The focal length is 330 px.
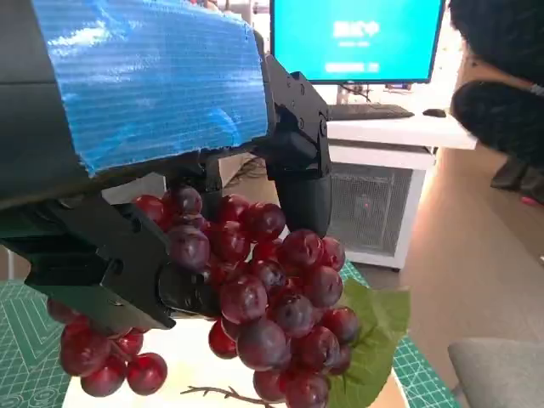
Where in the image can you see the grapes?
[272, 297]

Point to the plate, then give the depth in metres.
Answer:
(183, 374), 0.298 metres

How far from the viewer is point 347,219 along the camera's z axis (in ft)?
5.667

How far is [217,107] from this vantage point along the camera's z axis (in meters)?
0.067

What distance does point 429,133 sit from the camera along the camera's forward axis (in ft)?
3.695

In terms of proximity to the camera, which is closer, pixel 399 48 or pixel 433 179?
pixel 399 48

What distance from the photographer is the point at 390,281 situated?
168.3 centimetres

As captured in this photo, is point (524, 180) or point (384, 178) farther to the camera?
point (524, 180)

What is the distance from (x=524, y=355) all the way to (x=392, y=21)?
1098mm

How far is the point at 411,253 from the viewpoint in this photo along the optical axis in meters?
1.921

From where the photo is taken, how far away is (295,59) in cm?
123.0

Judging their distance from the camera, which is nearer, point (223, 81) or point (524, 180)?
point (223, 81)

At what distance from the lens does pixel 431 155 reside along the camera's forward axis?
1.156m

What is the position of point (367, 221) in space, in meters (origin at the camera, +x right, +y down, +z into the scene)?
(0.496, 0.078, 1.709)

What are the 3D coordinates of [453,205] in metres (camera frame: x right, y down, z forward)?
(1.395, -0.007, 2.531)

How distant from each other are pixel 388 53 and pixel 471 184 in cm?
219.9

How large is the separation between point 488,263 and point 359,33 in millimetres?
1464

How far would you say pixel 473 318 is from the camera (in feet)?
4.822

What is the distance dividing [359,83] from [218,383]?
1.231 m
